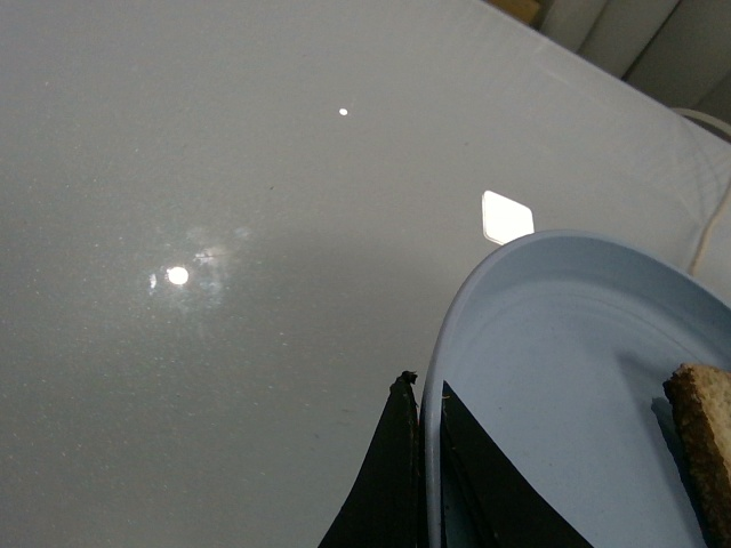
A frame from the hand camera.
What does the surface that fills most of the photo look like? It is a smooth, shiny grey surface that reflects light.
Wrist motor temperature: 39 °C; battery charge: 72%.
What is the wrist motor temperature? 39 °C.
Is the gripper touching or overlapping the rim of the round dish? Yes, the dark gripper jaws are at the rim, one on each side of it.
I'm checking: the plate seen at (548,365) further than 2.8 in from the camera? yes
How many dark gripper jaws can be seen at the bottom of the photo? Two jaws.
